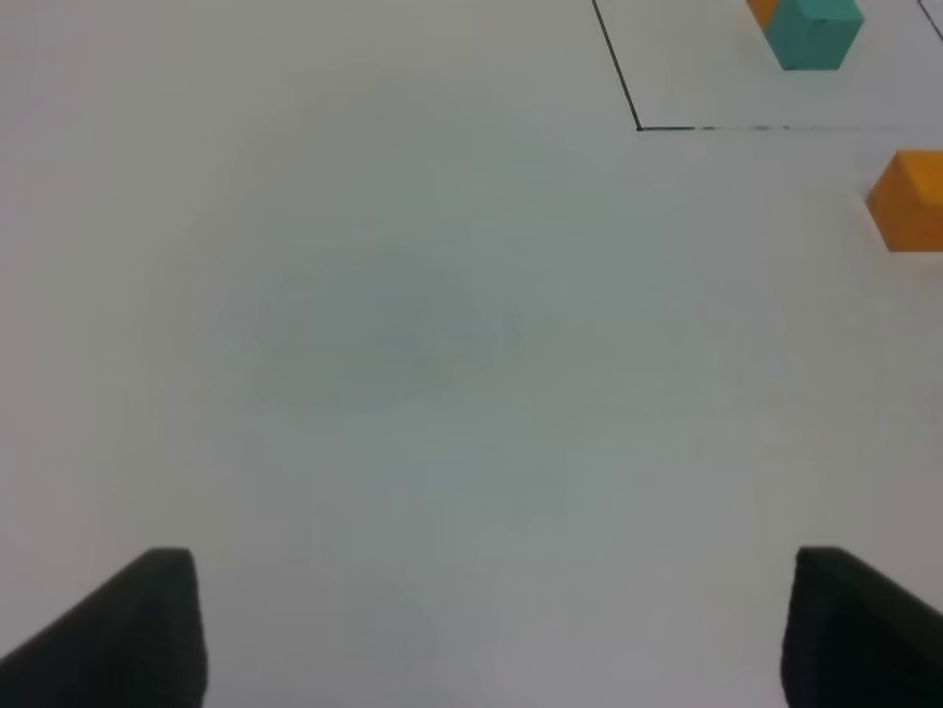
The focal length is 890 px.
To be level with the orange cube located at column 905, row 202, the gripper must still advance 37.2 centimeters.
Centering the tool tip on the orange cube located at column 905, row 202 calls for a sideways translation of 22.6 centimeters right.
